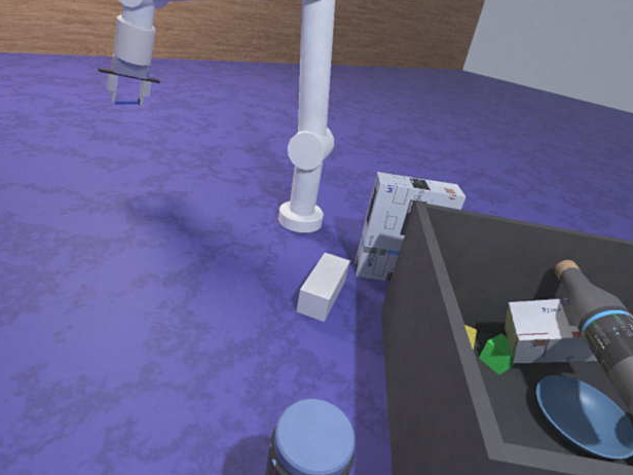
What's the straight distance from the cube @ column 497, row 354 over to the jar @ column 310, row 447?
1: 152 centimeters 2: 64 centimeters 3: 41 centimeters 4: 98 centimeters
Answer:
3
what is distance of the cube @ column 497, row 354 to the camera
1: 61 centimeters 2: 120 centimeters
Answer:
1
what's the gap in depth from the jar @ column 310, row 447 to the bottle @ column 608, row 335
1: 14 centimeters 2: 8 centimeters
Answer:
1
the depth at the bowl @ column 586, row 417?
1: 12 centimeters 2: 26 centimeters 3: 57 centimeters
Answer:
3
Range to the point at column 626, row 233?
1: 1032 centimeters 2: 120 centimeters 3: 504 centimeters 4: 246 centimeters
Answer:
2
